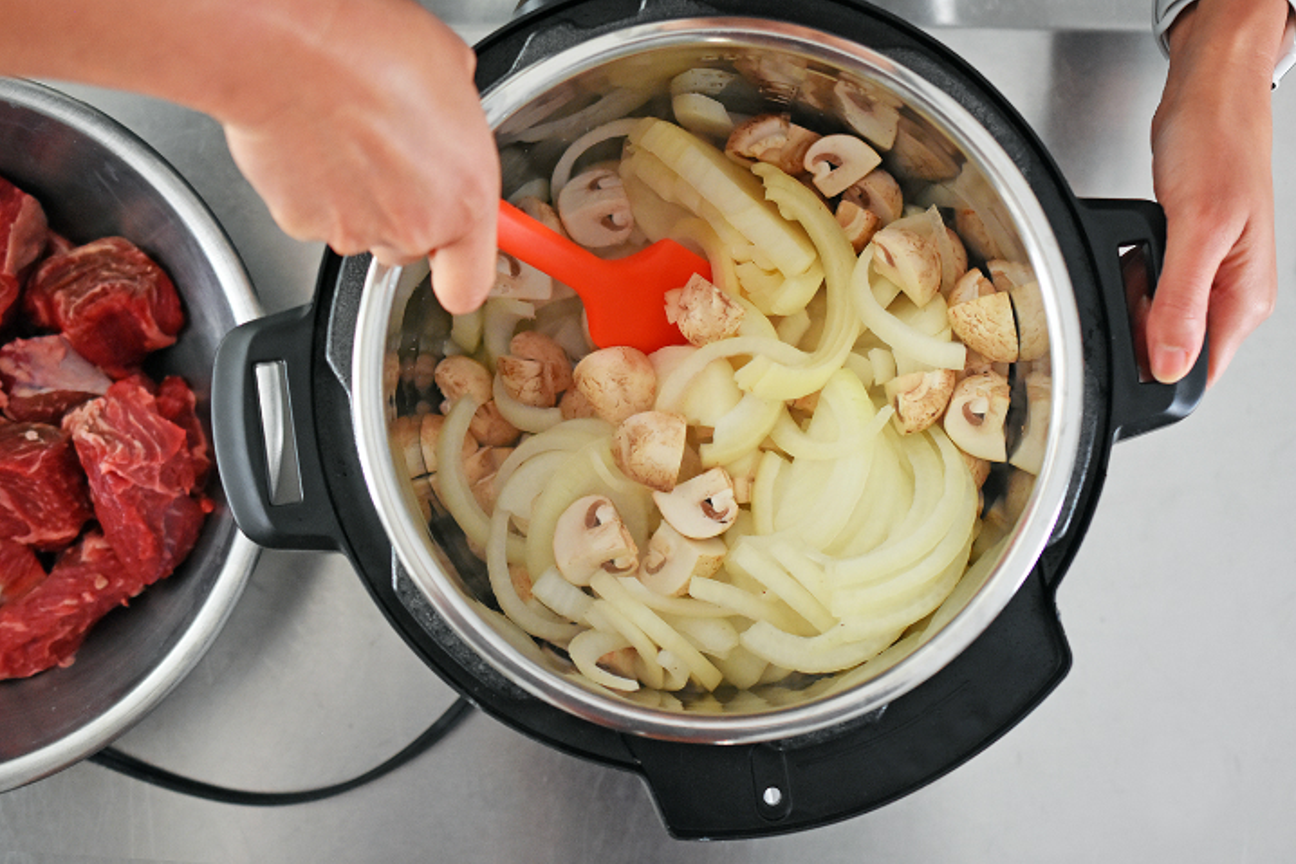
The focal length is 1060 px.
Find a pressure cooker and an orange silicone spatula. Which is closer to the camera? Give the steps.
Pressure cooker: at (423, 552), depth ≈ 33.4 cm
Orange silicone spatula: at (609, 280), depth ≈ 39.9 cm
Compare the depths: 33.4 < 39.9
Closer to the camera: pressure cooker
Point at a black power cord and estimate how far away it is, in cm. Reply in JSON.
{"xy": [277, 796], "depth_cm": 43.4}
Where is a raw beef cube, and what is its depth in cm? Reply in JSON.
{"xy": [143, 475], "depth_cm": 38.9}
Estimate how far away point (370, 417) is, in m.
0.331
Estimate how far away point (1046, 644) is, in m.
0.335
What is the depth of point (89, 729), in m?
0.386
